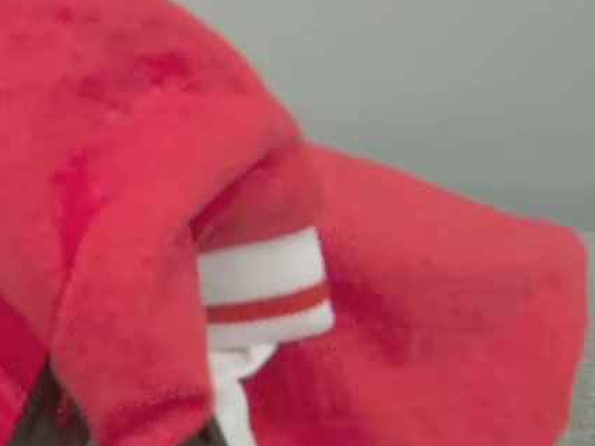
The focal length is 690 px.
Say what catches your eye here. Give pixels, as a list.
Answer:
- red garment (33, 145)

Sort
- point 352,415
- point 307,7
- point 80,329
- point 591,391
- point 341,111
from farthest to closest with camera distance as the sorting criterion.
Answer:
point 341,111 > point 307,7 > point 591,391 > point 352,415 > point 80,329

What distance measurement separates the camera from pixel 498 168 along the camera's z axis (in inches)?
21.38

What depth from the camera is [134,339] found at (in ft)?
0.240

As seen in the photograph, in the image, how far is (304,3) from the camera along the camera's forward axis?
0.462 metres

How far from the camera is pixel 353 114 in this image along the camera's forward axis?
51.9cm

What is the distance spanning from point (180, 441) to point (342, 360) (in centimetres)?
7.4

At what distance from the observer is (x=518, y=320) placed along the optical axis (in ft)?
0.525

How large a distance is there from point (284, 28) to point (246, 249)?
398mm

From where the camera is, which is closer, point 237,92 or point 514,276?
point 237,92

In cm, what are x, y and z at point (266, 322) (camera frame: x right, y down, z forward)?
(-0.4, 1.4, 10.2)

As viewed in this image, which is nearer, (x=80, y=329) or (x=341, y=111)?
(x=80, y=329)

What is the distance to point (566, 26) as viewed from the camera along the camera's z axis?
46.8 centimetres

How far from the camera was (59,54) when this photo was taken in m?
0.082

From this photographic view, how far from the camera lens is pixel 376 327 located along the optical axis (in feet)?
0.484

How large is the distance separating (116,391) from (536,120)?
48.0 cm

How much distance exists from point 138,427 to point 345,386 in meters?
0.077

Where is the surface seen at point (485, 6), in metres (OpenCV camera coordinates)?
(0.103, -0.124, 0.462)
